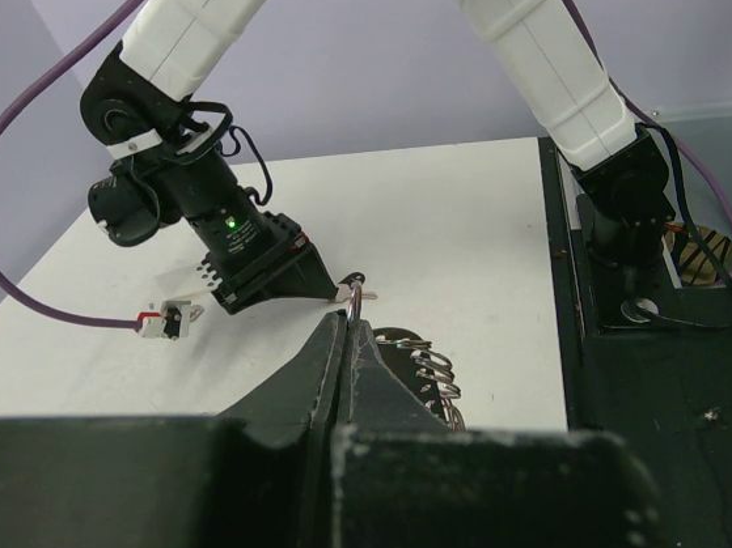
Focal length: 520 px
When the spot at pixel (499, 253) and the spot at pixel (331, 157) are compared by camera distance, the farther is the spot at pixel (331, 157).
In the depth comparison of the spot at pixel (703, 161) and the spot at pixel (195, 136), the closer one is the spot at pixel (195, 136).
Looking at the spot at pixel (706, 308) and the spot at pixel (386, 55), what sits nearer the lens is the spot at pixel (706, 308).
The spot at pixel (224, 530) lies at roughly 3.7 centimeters from the camera.
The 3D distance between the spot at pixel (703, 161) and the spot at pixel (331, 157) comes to 48.7 centimeters.
